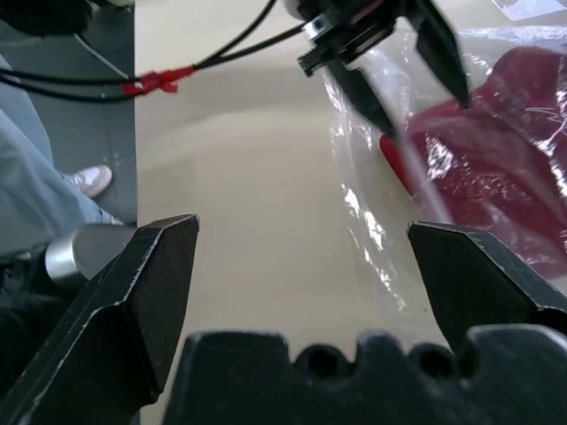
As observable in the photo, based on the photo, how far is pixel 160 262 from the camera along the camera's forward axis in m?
0.071

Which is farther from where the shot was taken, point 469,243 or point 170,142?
point 170,142

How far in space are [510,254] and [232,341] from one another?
58 millimetres

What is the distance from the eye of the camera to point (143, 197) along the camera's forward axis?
27.9 centimetres

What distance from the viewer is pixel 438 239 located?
86 mm

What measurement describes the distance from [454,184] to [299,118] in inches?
5.21

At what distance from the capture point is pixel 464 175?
212mm

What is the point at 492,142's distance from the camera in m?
0.217

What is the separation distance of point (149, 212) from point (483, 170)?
0.771 ft

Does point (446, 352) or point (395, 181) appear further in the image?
point (395, 181)

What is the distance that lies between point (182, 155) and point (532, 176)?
247mm

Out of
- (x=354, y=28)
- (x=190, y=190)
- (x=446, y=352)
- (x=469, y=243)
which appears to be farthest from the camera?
(x=190, y=190)

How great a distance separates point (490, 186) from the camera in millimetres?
206

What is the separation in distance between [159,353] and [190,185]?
216 millimetres

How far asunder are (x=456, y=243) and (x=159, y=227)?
67 millimetres

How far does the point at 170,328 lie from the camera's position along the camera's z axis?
7.4 cm

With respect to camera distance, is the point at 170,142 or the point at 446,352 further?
the point at 170,142

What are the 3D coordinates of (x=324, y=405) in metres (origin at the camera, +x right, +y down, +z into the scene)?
(0.006, 0.024, 0.043)

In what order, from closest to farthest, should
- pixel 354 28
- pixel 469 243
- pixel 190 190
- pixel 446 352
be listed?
pixel 446 352, pixel 469 243, pixel 354 28, pixel 190 190

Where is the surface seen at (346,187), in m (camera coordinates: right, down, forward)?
(0.048, -0.017, 0.248)

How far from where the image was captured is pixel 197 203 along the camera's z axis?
0.865ft

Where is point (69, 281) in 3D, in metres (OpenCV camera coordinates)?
(-0.187, 0.062, 0.308)

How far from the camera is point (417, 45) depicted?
0.666 feet
